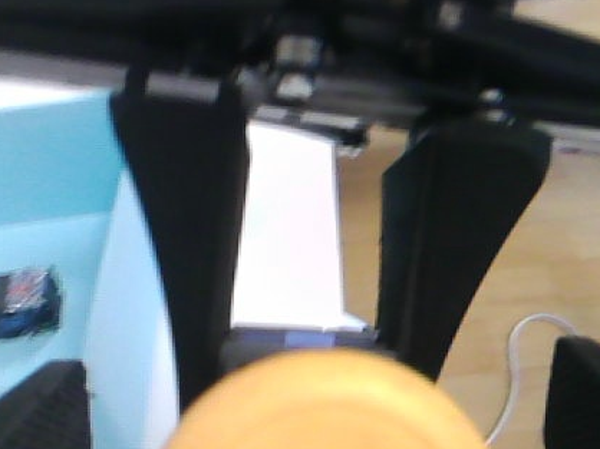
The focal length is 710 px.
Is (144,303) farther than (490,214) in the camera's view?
Yes

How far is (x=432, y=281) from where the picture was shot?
0.14 metres

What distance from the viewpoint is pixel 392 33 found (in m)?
0.14

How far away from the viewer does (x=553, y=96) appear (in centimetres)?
14.8

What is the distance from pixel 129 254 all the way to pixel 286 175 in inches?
6.59

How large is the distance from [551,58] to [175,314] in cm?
9.3

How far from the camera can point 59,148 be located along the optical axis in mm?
543

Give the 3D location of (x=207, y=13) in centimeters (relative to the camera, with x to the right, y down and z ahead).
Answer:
(-1.7, -4.0, 13.3)

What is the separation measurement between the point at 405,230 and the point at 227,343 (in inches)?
1.71

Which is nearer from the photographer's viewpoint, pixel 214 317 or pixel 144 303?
pixel 214 317

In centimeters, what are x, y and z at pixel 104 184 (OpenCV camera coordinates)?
(-14.5, -3.0, 53.5)

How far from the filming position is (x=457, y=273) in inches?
5.69

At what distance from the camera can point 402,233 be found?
0.15m

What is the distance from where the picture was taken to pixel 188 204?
5.61 inches

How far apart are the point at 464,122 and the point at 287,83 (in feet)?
0.12

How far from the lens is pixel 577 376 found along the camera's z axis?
0.347 feet

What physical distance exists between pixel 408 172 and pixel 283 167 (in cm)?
39.9

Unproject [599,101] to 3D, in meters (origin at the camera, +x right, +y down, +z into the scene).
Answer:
(0.064, -0.026, 0.148)

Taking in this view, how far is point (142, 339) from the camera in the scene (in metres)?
0.41

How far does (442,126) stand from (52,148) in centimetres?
45.7

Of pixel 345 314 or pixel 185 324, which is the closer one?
pixel 185 324
